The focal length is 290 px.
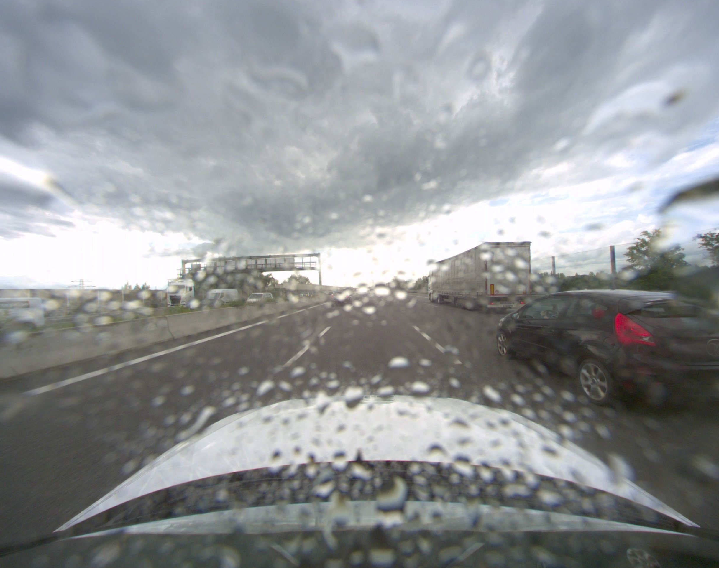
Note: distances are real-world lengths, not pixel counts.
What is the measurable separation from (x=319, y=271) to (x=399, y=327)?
42042 millimetres

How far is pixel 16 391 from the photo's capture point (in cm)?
477

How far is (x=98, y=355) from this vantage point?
22.9 ft

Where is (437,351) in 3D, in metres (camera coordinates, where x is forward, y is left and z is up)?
(6.80, -1.89, -1.61)

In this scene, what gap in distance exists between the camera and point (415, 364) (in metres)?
5.79

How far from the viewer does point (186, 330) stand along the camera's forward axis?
10339 mm

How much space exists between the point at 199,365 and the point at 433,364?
488 centimetres

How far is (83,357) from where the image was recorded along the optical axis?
665 centimetres

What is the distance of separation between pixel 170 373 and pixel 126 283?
7644 centimetres

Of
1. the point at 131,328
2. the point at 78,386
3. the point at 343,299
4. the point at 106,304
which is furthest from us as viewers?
the point at 106,304

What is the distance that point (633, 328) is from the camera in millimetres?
3120

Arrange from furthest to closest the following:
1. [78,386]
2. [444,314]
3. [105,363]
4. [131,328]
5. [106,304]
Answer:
[106,304], [444,314], [131,328], [105,363], [78,386]

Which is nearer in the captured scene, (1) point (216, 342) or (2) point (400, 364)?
(2) point (400, 364)

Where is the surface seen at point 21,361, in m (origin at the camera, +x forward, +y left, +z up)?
(5.56, 6.38, -1.45)

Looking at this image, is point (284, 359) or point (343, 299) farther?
point (343, 299)

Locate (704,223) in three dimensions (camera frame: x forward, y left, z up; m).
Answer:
(24.97, -31.13, 5.37)

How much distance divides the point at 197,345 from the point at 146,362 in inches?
69.7

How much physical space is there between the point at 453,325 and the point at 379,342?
4486mm

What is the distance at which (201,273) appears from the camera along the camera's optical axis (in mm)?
51666

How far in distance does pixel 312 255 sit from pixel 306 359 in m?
46.9

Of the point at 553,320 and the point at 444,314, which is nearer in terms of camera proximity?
the point at 553,320

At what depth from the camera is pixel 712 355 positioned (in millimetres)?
2323

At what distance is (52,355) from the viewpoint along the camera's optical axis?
20.0 feet
